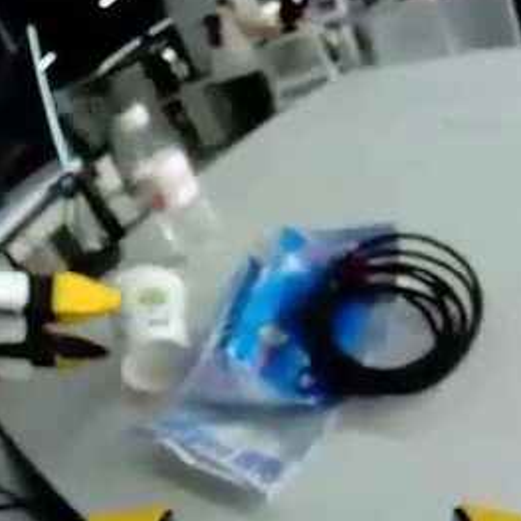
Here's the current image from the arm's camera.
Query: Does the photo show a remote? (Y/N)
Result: N
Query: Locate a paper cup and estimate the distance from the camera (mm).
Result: (151,327), 273 millimeters
